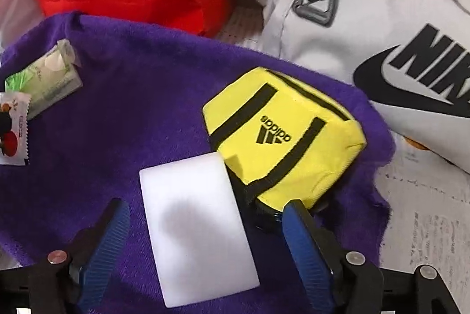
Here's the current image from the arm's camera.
**is the white sponge at (199, 226) thinner than 11 cm across**
yes

**Depth comparison between the purple towel at (148, 115) and the white sponge at (199, 226): which is farther?**
That would be the purple towel.

**How far off is the white fruit-print sachet at (11, 146) from the green tissue pack at (49, 80)?**
That's roughly 6.7 cm.

**Can you tell me whether the grey Nike bag at (412, 45) or the green tissue pack at (49, 80) is closer to the camera?**
The nearer one is the grey Nike bag.

